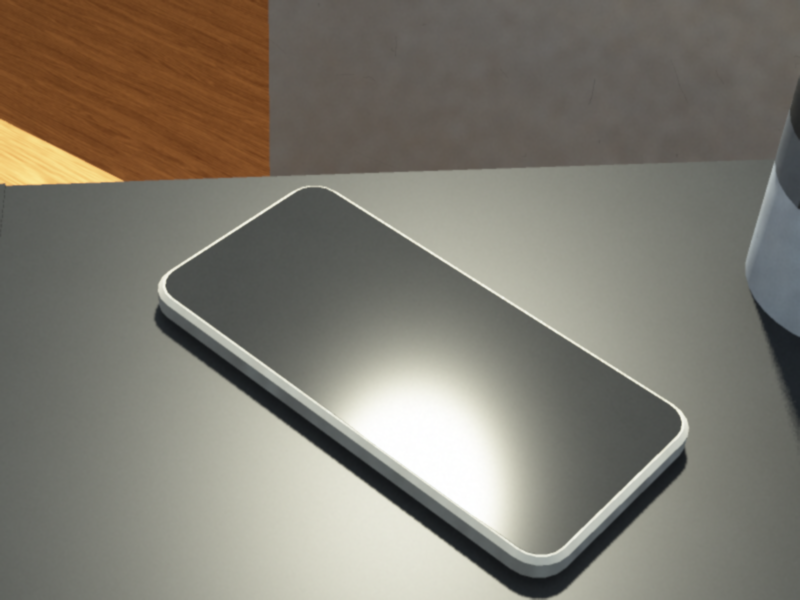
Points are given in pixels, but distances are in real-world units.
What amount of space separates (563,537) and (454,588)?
0.029m

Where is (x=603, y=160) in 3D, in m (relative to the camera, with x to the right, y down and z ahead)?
(0.162, -0.111, 1.201)

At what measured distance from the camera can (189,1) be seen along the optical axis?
2473 millimetres

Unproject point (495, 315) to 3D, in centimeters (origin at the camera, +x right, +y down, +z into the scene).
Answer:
(2.7, 0.4, 42.2)

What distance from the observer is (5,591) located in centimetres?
35.7

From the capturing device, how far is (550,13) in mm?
1146

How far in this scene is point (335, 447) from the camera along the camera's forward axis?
1.295 feet

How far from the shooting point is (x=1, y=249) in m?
0.442

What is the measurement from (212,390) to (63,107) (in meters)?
1.924

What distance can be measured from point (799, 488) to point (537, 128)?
84.8 centimetres

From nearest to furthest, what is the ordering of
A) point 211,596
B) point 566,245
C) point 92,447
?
point 211,596, point 92,447, point 566,245

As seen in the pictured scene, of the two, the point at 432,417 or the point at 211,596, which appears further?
the point at 432,417

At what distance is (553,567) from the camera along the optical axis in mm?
365

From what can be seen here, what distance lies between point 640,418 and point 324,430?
0.083 metres

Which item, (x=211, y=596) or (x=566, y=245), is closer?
(x=211, y=596)

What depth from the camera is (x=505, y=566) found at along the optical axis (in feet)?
1.215

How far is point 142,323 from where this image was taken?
0.423 meters

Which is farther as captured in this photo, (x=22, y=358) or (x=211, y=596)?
(x=22, y=358)

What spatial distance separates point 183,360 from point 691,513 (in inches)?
5.61

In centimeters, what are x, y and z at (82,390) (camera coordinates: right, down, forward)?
(-8.5, 2.4, 40.4)

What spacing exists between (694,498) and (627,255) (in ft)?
0.305

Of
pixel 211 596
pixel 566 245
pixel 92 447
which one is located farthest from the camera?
pixel 566 245

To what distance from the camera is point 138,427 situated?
0.396 m
